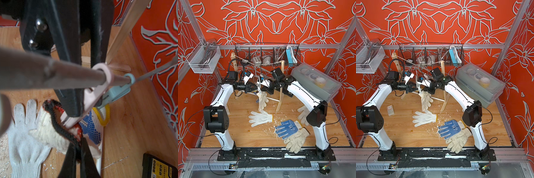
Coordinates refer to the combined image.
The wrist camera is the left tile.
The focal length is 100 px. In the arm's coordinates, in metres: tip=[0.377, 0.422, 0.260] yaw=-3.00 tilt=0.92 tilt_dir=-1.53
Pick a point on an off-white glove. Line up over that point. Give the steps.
Off-white glove: pixel (49, 132)
Going straight down, the gripper lands at: (68, 140)
Offset right in the image ≈ -0.027 m
Offset up in the image ≈ 0.009 m
Image right, in the arm's axes = (cos(yaw), sin(yaw)) = (cos(-3.00), sin(-3.00)) = (-0.990, -0.141)
Image up, in the arm's axes = (-sin(yaw), cos(yaw)) = (0.141, -0.990)
Move = offset right · image right + offset up · image up = -0.027 · (-0.990, -0.141) + 0.009 · (0.141, -0.990) = (0.028, -0.005) m
Goal = tip + move = (0.377, 0.422) + (0.028, -0.005) = (0.405, 0.417) m
Length of the move = √(0.028² + (-0.005)²) = 0.028 m
Lined up before moving (within 0.02 m)? 0.028 ≥ 0.02, so no
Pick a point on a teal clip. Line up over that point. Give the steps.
Teal clip: pixel (116, 92)
Going straight down, the gripper lands at: (68, 140)
Offset right in the image ≈ 0.051 m
Offset up in the image ≈ 0.056 m
Image right, in the arm's axes = (cos(yaw), sin(yaw)) = (cos(-3.00), sin(-3.00)) = (-0.990, -0.141)
Image up, in the arm's axes = (-sin(yaw), cos(yaw)) = (0.141, -0.990)
Move = offset right · image right + offset up · image up = 0.051 · (-0.990, -0.141) + 0.056 · (0.141, -0.990) = (-0.043, -0.063) m
Goal = tip + move = (0.377, 0.422) + (-0.043, -0.063) = (0.334, 0.359) m
Length of the move = √((-0.043)² + (-0.063)²) = 0.076 m
Lined up before moving (within 0.02 m)? 0.076 ≥ 0.02, so no
